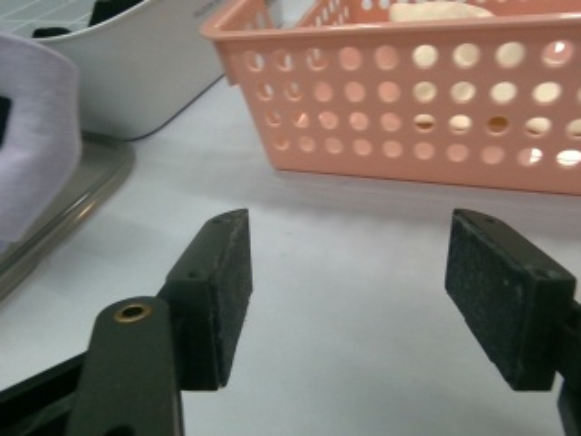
- Give me the difference in range between point (126, 240) and point (298, 91), the first being farther. In m, please. A rough figure will do. Answer in JSON.
- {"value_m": 0.04}
- Give me the difference in range between point (98, 42) and the tabletop at (344, 273), the first being farther. In m, please. A rough figure will do. Answer in JSON.
- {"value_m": 0.07}
- Give me the difference in range between point (171, 235) and point (313, 331), the first being farther. In m, please. A rough figure will do. Answer in JSON.
- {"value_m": 0.06}
